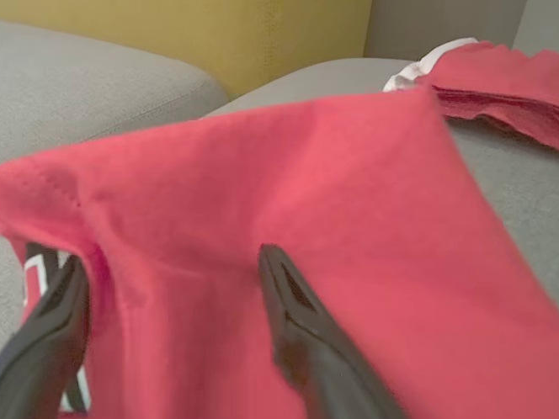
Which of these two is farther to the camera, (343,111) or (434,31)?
(434,31)

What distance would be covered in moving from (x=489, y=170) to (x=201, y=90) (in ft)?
1.345

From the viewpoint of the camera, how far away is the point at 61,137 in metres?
0.445

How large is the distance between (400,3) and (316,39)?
217 mm

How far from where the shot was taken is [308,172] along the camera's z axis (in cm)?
10.8

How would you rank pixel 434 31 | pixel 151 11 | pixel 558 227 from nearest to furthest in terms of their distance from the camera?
1. pixel 558 227
2. pixel 151 11
3. pixel 434 31

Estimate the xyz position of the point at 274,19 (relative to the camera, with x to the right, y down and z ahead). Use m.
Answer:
(-0.010, -0.273, 0.616)

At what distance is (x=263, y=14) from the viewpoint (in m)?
0.609

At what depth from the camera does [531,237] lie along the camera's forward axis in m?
0.263

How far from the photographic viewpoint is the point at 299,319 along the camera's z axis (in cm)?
8.6

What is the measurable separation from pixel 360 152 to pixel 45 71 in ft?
1.983

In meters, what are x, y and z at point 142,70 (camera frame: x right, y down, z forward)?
(-0.197, -0.205, 0.582)

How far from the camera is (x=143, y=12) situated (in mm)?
711

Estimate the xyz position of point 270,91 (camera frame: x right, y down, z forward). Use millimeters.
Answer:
(-11, -133, 479)

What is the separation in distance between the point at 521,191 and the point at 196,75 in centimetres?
45.5

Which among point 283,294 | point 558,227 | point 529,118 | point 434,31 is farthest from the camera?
point 434,31

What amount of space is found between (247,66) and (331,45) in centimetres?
15.7

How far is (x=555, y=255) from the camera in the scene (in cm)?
25.4

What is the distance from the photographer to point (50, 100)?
0.482 metres

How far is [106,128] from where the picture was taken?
0.479 metres

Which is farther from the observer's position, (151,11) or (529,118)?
(151,11)

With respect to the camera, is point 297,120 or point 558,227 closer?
point 297,120
